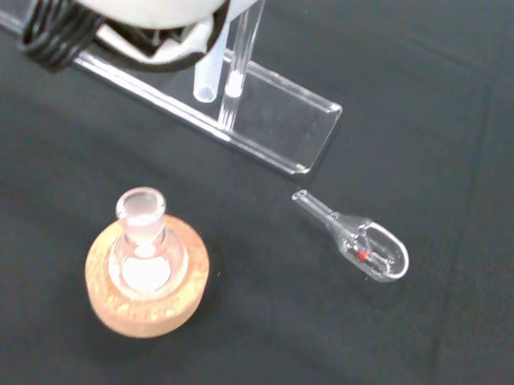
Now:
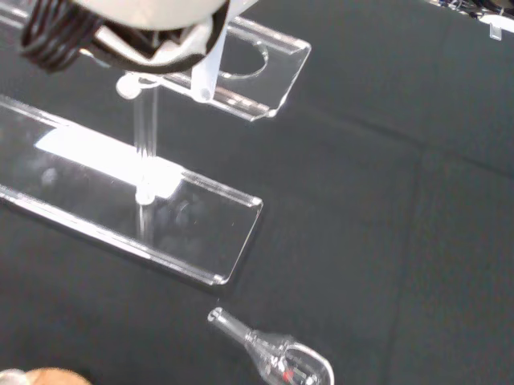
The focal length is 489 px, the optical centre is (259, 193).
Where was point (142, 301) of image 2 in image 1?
[232, 178]
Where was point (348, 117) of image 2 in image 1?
[424, 43]
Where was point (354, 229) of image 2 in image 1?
[427, 141]
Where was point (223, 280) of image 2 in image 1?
[305, 169]
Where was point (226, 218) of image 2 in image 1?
[307, 118]
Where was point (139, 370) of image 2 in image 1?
[231, 233]
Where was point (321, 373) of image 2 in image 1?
[396, 255]
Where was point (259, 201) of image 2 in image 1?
[338, 107]
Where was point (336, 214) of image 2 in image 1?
[410, 126]
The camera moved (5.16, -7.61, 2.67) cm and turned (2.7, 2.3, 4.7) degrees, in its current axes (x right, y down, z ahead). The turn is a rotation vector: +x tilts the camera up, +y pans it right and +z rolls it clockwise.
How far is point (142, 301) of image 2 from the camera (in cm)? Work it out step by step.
In image 1: (232, 178)
Lens distortion: small
With the camera's turn undone = (232, 178) rotated by (-2.7, -2.3, -4.7) degrees = (212, 204)
Disparity in y = 204 - 301 = -97 px
Pixels from centre = 204 - 193 = 11 px
Depth = (focal length * move down - pixels from centre * move ahead) / disparity = (489 * (-7.61) - 11 * 2.67) / (-97) = (-3721.29 - 29.37) / (-97) = -3750.66 / (-97) = 38.7 cm
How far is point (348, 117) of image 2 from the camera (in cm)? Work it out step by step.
In image 1: (424, 43)
Lens distortion: small
With the camera's turn undone = (424, 43) rotated by (-2.7, -2.3, -4.7) degrees = (389, 58)
Disparity in y = 58 - 117 = -59 px
Pixels from centre = 58 - 193 = -135 px
Depth = (focal length * move down - pixels from centre * move ahead) / disparity = (489 * (-7.61) - (-135) * 2.67) / (-59) = (-3721.29 - (-360.45)) / (-59) = -3360.84 / (-59) = 57.0 cm
